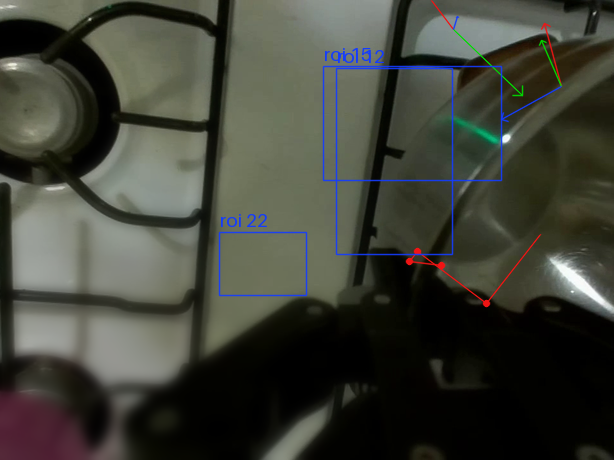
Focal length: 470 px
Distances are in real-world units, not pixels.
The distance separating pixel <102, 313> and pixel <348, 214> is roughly 0.19 m.
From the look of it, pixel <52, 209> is 0.31 m from the camera.
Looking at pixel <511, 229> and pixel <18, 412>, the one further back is pixel <18, 412>.
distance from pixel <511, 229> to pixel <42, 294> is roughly 0.30 m
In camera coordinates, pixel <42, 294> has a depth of 0.33 m.
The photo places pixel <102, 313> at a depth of 0.34 m.
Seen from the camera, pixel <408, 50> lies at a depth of 0.31 m.
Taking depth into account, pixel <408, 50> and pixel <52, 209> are 0.26 m apart.
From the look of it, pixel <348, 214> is 0.34 m from the camera.
